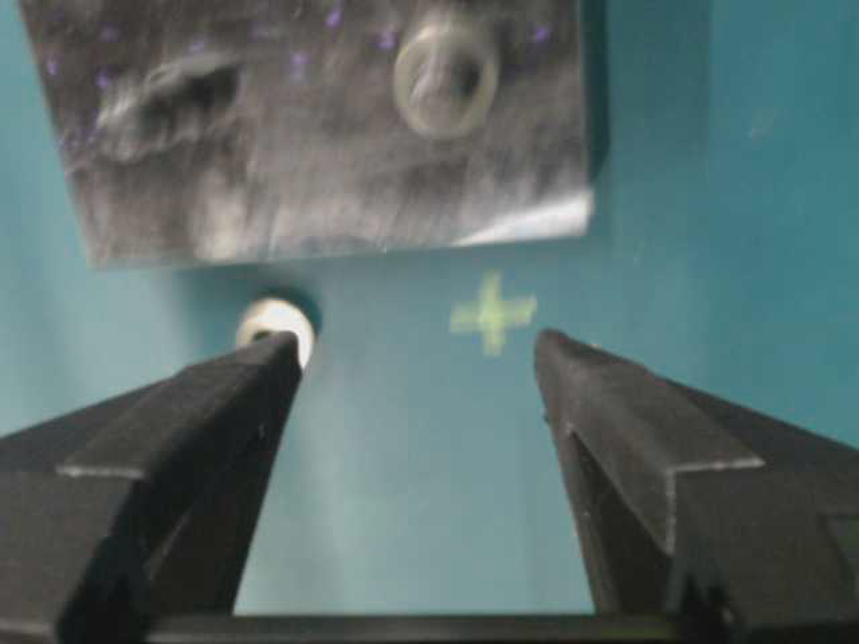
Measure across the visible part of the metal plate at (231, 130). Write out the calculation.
Actual size: about 14.6 cm
Edge pixels: (57, 132), (583, 120)
Size in pixels = sqrt((583 - 57)^2 + (132 - 120)^2) = 526 px
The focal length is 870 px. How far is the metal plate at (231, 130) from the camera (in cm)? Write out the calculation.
Distance from the camera = focal length * actual size / size in pixels = 870 * 14.6 / 526 = 24.1 cm
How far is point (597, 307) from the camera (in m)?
0.285
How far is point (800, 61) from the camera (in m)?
0.248
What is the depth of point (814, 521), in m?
0.080
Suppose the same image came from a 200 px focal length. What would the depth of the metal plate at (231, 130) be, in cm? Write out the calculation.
Distance from the camera = focal length * actual size / size in pixels = 200 * 14.6 / 526 = 5.6 cm
